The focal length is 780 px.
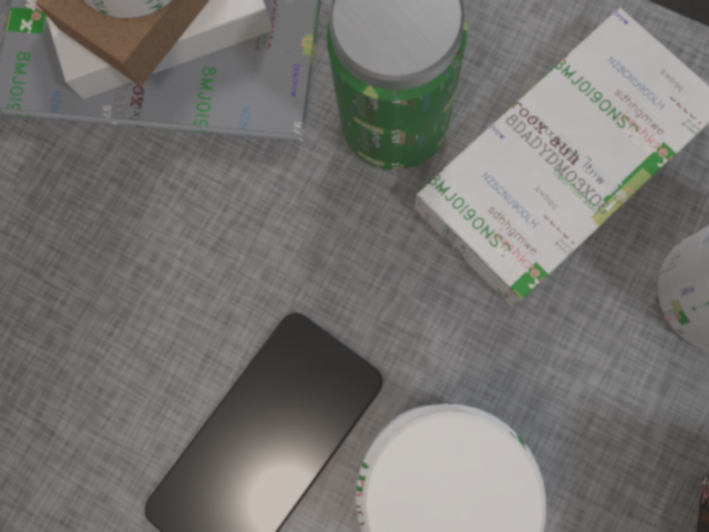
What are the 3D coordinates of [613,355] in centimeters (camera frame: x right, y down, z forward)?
(16.1, 5.5, 48.7)

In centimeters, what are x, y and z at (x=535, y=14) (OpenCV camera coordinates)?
(12.3, -17.0, 53.0)

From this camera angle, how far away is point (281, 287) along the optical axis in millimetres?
504

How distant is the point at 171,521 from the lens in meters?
0.473

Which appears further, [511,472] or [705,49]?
[705,49]

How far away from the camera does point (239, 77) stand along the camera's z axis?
0.516m

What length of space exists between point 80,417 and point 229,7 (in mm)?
280

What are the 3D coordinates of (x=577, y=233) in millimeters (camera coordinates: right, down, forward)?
(132, -19, 463)

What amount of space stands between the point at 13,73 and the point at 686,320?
1.514ft

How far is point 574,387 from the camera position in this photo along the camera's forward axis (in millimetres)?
485

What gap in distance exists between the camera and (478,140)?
47.7 centimetres

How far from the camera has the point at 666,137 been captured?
0.471m

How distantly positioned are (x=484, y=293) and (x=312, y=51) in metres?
0.202

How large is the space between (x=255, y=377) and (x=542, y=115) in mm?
240

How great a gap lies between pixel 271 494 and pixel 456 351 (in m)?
0.145

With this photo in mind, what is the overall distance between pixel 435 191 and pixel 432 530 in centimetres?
20.6

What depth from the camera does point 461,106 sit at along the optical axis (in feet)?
1.709

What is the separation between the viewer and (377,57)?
0.378m

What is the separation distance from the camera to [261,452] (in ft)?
1.567
